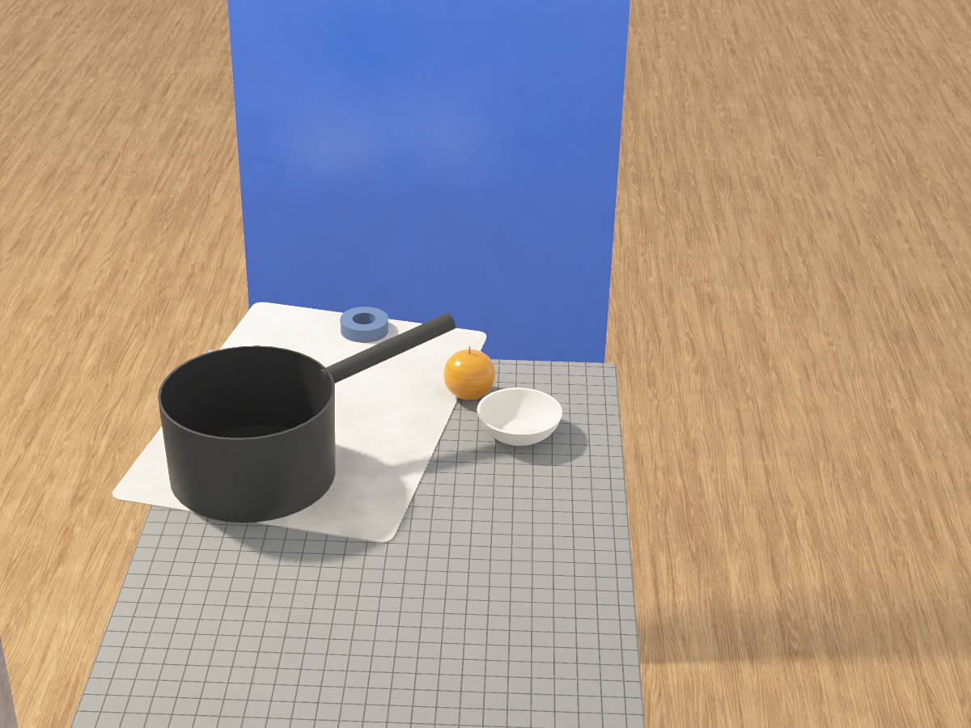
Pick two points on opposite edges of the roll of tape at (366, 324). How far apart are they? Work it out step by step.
Actual span ~ 6.4 cm
Endpoints: (340, 324), (387, 324)
Span in the image = 387 - 340 = 47 px
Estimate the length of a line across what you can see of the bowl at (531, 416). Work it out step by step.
Actual span ~ 10.1 cm
Endpoints: (478, 416), (561, 416)
Span in the image = 561 - 478 = 83 px
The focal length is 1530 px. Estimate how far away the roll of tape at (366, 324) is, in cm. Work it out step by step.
Depth = focal length * actual span / span in the image = 1530 * 6.4 / 47 = 208.3 cm
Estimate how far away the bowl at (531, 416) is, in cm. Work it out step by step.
Depth = focal length * actual span / span in the image = 1530 * 10.1 / 83 = 186.2 cm
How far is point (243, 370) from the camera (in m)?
1.837
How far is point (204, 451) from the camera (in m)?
1.672
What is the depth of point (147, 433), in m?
3.392
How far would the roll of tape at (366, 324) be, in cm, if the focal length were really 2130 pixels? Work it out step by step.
Depth = focal length * actual span / span in the image = 2130 * 6.4 / 47 = 290.0 cm
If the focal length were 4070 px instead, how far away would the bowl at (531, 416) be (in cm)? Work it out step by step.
Depth = focal length * actual span / span in the image = 4070 * 10.1 / 83 = 495.3 cm
